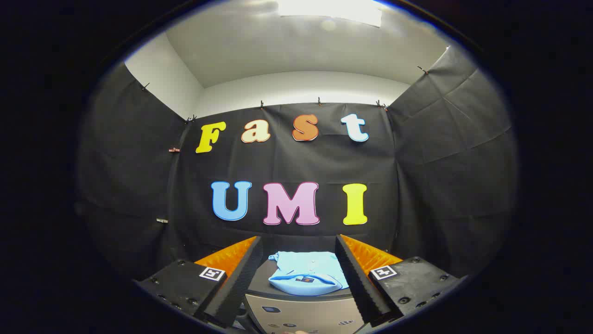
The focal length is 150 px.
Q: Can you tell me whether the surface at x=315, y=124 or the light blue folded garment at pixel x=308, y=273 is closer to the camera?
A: the light blue folded garment at pixel x=308, y=273
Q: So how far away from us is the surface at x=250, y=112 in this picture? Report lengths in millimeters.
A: about 1189 mm
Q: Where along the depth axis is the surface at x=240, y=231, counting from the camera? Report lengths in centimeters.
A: about 87.4 cm
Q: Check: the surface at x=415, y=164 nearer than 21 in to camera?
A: no
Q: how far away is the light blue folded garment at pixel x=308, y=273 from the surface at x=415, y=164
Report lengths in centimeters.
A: about 92.1 cm
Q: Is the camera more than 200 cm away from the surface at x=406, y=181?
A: no
